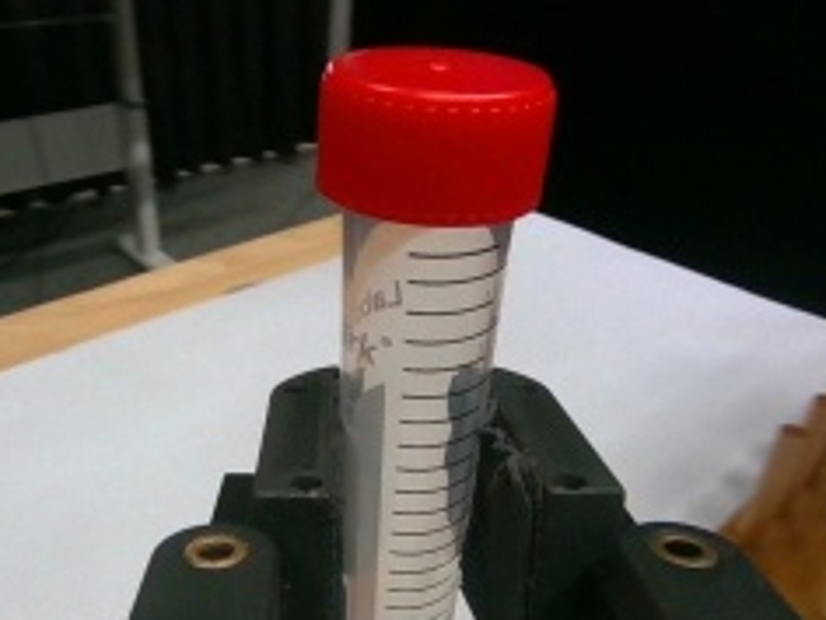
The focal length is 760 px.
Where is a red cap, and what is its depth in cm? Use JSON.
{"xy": [432, 117], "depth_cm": 5.9}
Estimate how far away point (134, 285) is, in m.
0.551
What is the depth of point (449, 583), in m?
0.088
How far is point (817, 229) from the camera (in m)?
0.886
